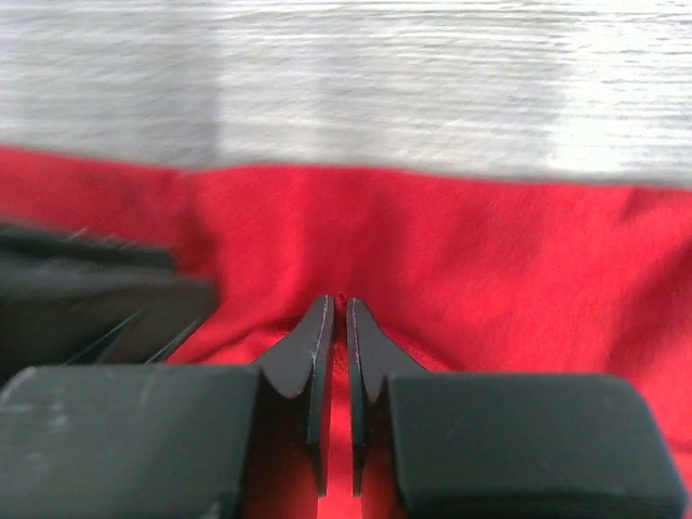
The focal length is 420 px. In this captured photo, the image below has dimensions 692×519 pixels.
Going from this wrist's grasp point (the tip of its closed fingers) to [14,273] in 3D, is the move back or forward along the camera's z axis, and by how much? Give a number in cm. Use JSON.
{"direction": "back", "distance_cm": 5.3}

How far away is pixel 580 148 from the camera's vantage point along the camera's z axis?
14.7 centimetres

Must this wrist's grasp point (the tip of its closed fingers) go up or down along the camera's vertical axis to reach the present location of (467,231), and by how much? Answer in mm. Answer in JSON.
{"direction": "up", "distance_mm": 27}

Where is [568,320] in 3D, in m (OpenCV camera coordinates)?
(0.077, 0.021, 0.147)

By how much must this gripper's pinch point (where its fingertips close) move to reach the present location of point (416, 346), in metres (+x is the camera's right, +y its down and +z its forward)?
(0.029, 0.015, 0.009)

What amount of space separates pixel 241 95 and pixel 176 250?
0.213 ft

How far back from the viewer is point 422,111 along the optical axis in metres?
0.151

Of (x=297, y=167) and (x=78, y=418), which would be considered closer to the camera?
(x=78, y=418)

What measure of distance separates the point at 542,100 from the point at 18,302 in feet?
0.537

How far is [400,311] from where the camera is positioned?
15.7cm

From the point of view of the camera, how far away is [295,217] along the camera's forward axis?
15.6cm

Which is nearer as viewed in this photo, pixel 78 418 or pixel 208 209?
pixel 78 418

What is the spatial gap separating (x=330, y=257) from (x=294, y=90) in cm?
6.3

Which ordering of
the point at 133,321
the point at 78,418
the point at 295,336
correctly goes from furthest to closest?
the point at 133,321 > the point at 295,336 > the point at 78,418

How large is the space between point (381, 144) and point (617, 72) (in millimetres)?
82

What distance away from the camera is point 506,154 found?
150mm

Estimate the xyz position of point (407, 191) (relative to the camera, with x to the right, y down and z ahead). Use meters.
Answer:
(0.021, -0.024, 0.151)

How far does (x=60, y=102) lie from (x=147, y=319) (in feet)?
0.345

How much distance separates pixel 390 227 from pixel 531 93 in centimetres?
6.7

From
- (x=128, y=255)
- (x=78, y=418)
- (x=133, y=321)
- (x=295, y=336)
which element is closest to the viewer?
(x=78, y=418)

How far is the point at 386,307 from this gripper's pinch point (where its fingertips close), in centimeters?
1.9

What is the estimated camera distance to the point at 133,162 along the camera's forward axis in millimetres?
171

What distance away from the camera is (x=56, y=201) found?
0.565ft

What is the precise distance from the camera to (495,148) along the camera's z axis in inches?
5.92

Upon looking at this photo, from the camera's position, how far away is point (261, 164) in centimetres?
16.3

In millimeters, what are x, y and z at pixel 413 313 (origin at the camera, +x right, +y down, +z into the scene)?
(24, 20, 156)

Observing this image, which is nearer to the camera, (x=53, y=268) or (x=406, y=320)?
(x=53, y=268)
